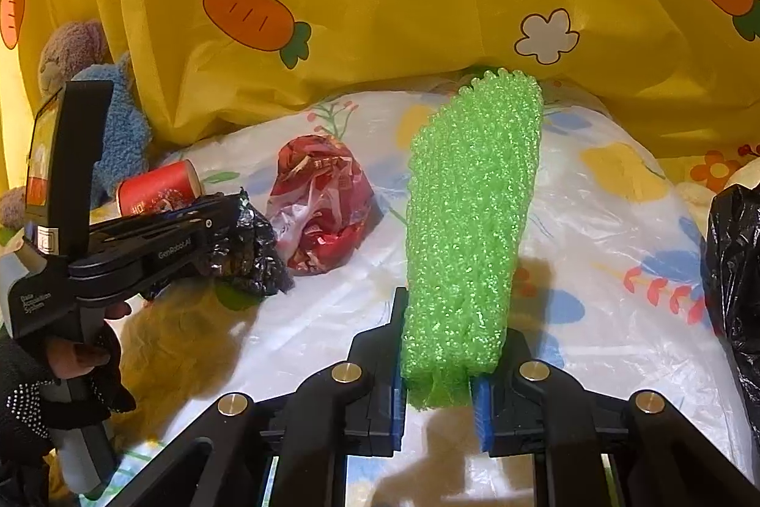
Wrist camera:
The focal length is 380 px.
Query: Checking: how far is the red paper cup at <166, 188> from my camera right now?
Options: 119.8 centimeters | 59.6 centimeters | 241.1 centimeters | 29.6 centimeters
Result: 29.6 centimeters
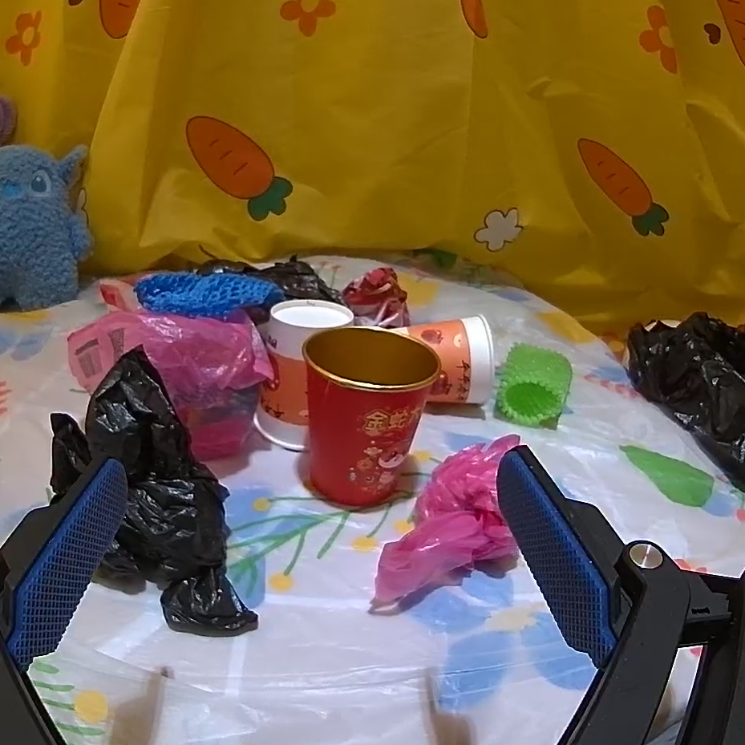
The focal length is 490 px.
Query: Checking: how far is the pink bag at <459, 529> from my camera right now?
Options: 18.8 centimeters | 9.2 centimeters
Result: 18.8 centimeters
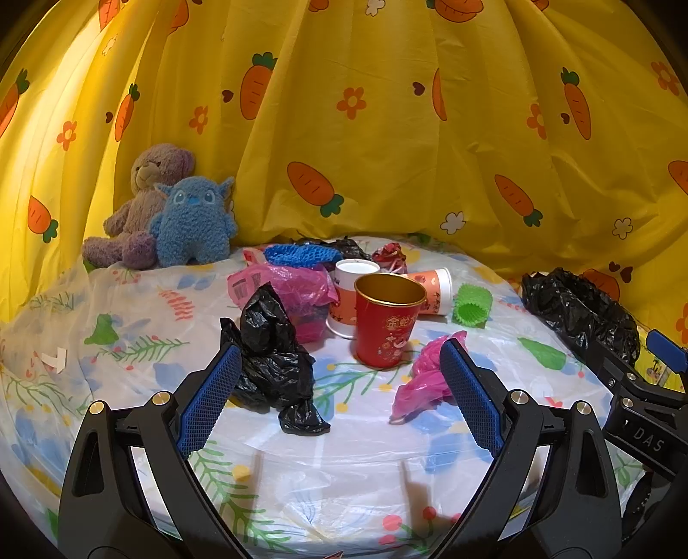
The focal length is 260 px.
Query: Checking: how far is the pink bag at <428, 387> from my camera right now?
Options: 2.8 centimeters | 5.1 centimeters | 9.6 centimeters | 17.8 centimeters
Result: 17.8 centimeters
